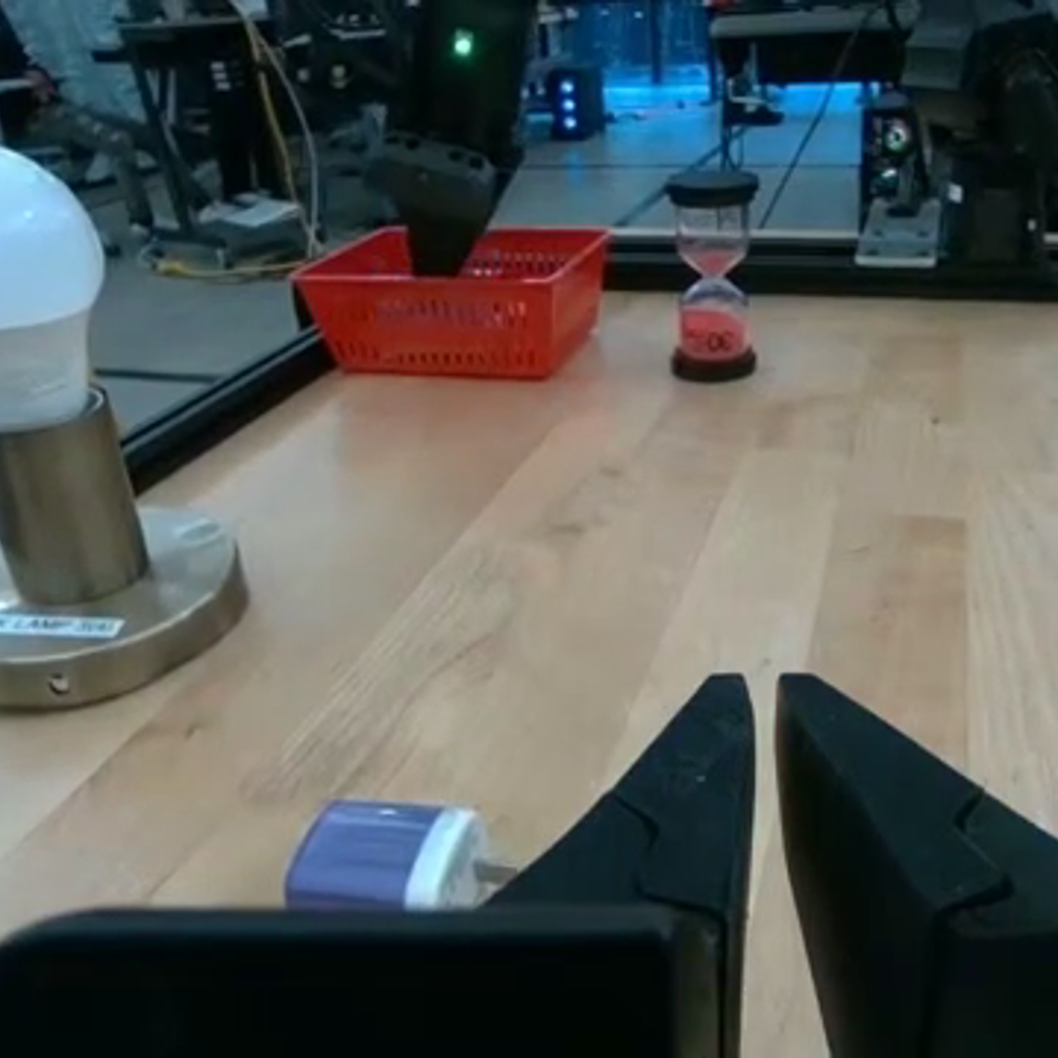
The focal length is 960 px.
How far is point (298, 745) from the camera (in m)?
0.272
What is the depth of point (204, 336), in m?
3.248
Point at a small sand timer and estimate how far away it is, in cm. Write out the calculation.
Pixel: (712, 192)
Edges: (712, 171), (712, 380)
Apparent size = 380 - 171 = 209 px
Actual size ≈ 10.2 cm
Depth = focal length · actual size / apparent size = 960 · 10.2 / 209 = 46.9 cm
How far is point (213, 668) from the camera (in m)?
0.307
